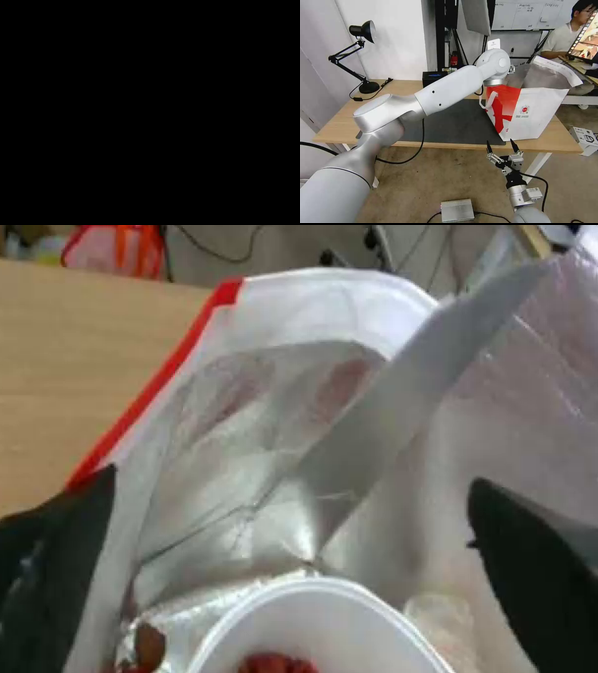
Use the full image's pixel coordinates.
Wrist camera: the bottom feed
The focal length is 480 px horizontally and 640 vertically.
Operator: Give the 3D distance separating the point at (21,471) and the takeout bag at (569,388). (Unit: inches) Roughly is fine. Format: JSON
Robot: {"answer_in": 16}
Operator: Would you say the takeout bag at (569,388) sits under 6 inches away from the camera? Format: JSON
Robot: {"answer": false}
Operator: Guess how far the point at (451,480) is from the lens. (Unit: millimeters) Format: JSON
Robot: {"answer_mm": 307}
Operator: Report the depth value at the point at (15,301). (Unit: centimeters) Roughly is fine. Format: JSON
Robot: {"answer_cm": 48}
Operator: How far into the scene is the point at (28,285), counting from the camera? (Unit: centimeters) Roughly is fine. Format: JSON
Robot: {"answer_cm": 50}
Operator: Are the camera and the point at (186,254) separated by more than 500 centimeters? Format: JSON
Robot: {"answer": false}
